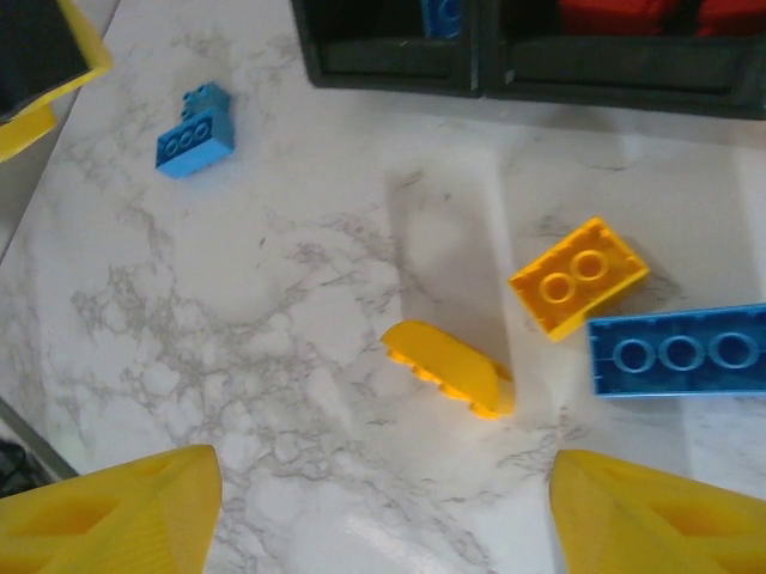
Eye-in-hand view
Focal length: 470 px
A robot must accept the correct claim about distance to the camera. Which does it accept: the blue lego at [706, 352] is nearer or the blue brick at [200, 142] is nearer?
the blue lego is nearer
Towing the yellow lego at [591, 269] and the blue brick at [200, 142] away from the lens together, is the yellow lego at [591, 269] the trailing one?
yes
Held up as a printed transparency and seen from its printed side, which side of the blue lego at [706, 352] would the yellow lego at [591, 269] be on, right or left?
left
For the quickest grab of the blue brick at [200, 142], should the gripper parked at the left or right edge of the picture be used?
left
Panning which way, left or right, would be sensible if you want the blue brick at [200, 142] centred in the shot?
left
